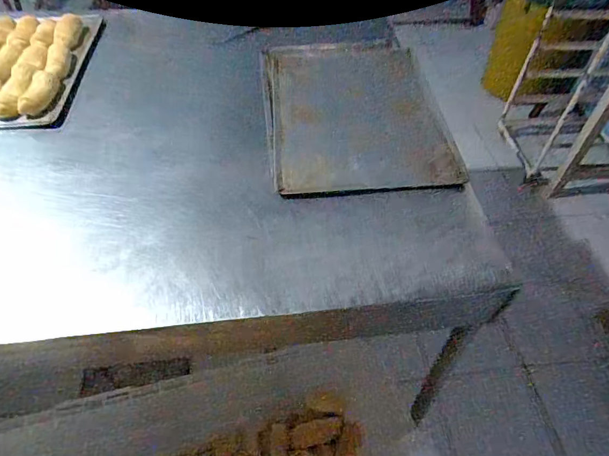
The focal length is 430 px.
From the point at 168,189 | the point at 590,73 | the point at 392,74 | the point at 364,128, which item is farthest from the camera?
the point at 590,73

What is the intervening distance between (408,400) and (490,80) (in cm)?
192.5

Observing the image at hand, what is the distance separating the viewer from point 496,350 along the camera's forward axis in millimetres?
700

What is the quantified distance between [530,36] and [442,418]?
5.997 feet

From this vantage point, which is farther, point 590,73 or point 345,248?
point 590,73

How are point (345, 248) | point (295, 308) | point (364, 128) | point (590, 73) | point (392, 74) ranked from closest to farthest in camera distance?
point (295, 308), point (345, 248), point (364, 128), point (392, 74), point (590, 73)

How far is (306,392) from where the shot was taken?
0.913 meters

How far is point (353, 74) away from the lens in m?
0.986

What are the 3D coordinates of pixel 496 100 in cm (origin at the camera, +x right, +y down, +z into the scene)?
(97.5, -64.7, 216.7)

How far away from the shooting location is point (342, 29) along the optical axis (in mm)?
1148

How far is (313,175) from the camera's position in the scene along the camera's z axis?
2.492 ft

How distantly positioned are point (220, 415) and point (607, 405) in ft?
2.337

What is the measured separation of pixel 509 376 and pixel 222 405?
1.919 ft

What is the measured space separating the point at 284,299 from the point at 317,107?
18.27 inches

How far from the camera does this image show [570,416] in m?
0.602

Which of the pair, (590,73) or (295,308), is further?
(590,73)

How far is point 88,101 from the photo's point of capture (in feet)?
2.985

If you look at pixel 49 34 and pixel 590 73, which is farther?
pixel 590 73

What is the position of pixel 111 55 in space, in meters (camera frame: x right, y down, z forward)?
(-0.448, -0.401, 1.011)

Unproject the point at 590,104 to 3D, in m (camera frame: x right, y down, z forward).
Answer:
(1.106, -0.478, 1.639)

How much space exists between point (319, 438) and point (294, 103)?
2.291 feet

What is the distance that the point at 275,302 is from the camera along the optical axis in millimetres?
606

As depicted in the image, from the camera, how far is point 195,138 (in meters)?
0.862
